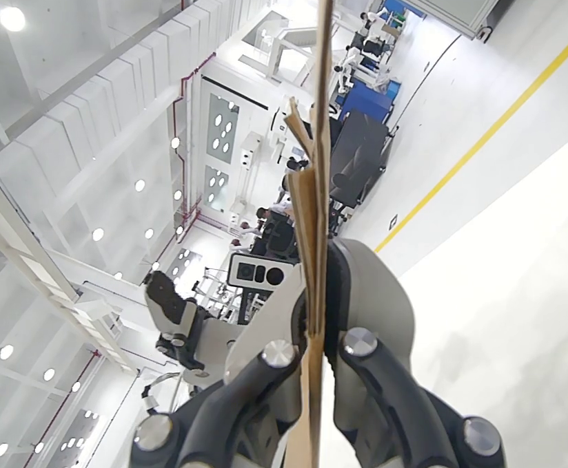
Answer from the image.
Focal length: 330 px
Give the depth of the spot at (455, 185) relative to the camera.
185 centimetres.
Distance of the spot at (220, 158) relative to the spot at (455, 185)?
525 centimetres.
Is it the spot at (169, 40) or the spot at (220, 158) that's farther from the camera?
The spot at (220, 158).
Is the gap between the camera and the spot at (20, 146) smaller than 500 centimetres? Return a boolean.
True
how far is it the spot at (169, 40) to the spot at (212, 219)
299 centimetres.
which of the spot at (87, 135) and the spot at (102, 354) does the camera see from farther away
The spot at (102, 354).
